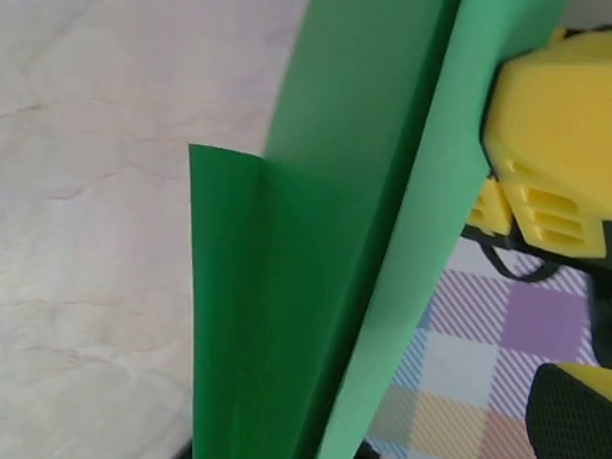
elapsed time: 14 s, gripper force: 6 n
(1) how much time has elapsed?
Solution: 14 s
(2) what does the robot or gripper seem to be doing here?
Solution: probably handling a folded green piece
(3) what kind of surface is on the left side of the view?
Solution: a pale, marble-look surface
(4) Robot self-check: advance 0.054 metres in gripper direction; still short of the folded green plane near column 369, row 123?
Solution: No.
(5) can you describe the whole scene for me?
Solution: a folded green sheet-like piece runs up through the middle of the view, very close to the camera. on the left is a pale marble-look surface, and on the right there's a purple and white checked pattern. some yellow and black parts, maybe from the gripper, show along the right edge.
